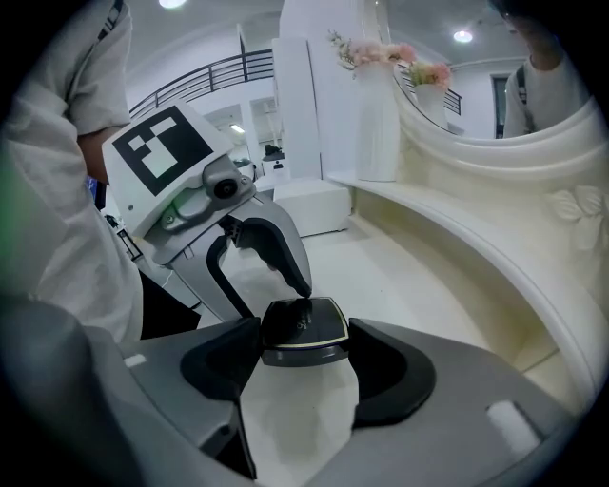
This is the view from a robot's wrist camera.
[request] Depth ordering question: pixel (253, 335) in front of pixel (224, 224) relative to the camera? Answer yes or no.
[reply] Yes
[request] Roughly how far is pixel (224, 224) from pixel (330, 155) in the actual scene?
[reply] 90.3 centimeters
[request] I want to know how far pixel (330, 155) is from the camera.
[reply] 79.6 centimeters
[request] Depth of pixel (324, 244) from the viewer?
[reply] 25.6 centimeters
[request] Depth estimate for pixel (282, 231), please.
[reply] 13.4 centimeters
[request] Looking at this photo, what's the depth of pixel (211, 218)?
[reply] 10.2 centimeters
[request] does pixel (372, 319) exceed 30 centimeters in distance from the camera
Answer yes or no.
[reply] No
